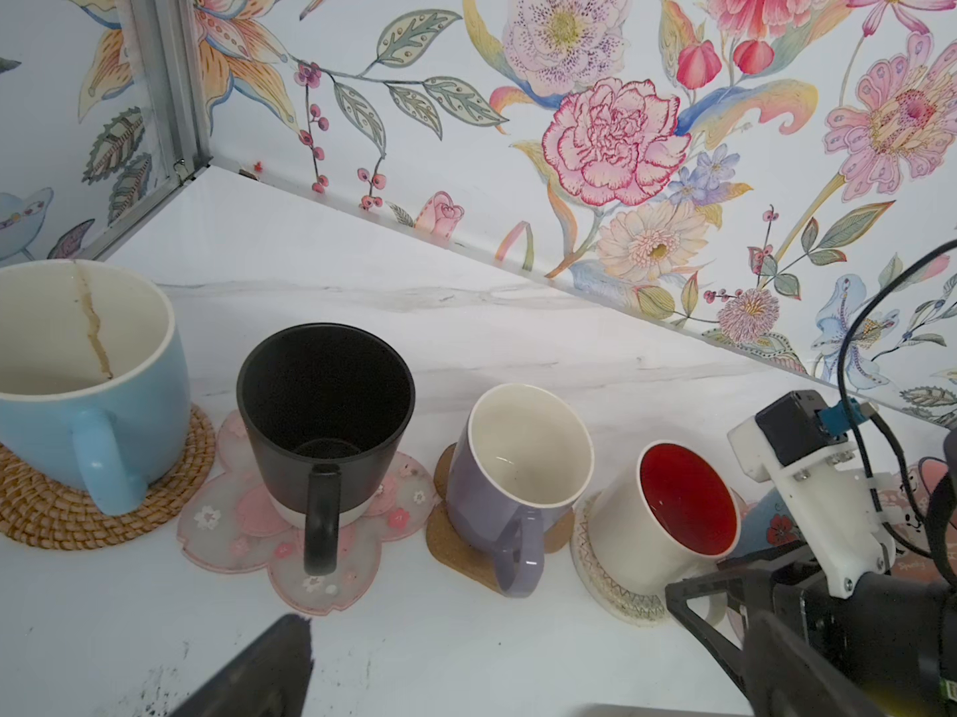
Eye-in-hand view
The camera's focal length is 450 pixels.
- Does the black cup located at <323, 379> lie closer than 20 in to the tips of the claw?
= Yes
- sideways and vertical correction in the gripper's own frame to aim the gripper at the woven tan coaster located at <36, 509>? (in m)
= 0.268 left, then 0.079 down
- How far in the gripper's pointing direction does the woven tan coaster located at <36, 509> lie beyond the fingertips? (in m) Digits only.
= 0.133
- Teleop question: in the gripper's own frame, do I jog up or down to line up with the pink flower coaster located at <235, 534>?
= down
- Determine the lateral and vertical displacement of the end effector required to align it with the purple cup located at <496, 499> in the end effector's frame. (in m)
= 0.016 left, then 0.086 down
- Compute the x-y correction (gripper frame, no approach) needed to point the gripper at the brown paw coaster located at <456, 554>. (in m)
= 0.047 left, then 0.152 down
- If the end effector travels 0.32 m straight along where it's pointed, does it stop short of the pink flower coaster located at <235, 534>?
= No
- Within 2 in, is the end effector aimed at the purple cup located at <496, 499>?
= No
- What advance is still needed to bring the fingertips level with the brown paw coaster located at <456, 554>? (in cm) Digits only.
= 17.2
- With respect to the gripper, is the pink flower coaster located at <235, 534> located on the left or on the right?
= left
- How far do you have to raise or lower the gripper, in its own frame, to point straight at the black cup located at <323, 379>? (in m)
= 0.036 down
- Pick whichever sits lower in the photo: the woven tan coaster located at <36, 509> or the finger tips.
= The finger tips
